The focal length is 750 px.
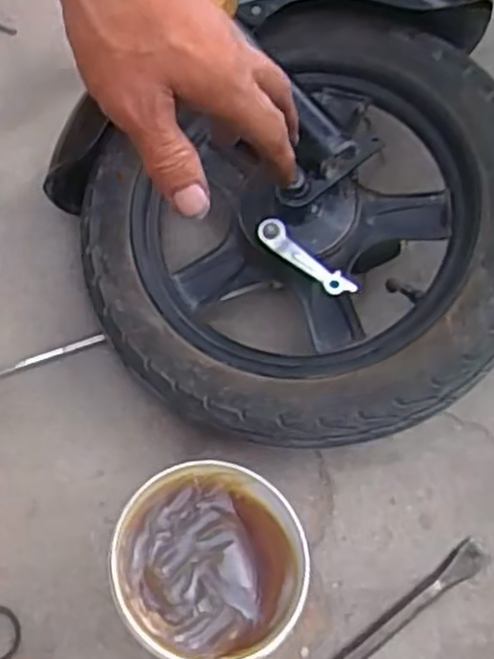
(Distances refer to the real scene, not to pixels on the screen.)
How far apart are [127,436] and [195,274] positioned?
14.4 cm

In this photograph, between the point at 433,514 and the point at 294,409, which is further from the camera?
the point at 433,514

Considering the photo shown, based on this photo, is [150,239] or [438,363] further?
[150,239]

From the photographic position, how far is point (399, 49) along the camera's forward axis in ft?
2.00

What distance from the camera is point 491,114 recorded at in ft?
1.91

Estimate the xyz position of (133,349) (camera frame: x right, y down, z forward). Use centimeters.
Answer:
(-8.8, 1.5, 56.8)

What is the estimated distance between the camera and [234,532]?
0.51m

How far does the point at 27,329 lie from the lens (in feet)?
2.05

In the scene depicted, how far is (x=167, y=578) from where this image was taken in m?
0.48

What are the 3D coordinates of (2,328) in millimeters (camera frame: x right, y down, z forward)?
(-210, -1, 623)

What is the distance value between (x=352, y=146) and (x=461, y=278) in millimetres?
123

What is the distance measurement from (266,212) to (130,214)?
11.0cm

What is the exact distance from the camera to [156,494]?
0.49m

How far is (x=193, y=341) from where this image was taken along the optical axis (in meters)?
0.58

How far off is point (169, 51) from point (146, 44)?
0.036 ft

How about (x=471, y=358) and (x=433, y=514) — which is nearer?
(x=471, y=358)

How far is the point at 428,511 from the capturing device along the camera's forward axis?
24.26 inches

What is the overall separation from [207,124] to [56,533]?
35.1cm

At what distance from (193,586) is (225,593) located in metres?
0.02

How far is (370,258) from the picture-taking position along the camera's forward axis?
693 millimetres

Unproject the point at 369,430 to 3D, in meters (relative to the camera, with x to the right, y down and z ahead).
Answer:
(0.085, 0.071, 0.543)
